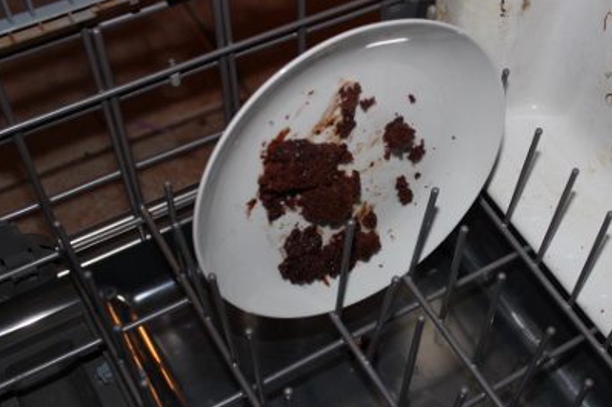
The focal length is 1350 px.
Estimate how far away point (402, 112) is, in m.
0.695
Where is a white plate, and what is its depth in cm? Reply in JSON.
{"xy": [302, 106], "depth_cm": 65.7}
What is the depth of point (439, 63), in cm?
68.3
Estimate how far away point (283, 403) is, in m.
0.739
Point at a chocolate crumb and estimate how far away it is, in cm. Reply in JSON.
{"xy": [323, 254], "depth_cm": 69.9}
